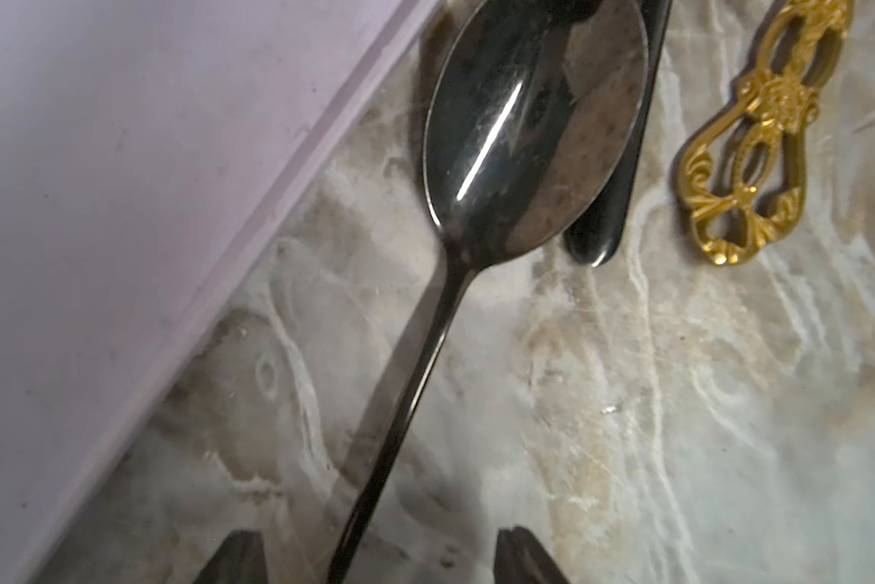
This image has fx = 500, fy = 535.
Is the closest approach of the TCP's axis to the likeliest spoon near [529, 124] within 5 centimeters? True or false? false
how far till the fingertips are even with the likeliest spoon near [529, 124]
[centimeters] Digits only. 3
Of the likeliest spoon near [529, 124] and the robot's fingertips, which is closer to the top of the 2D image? the likeliest spoon near [529, 124]
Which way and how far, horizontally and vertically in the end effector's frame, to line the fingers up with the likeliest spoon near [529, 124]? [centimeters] right 3, then up 7
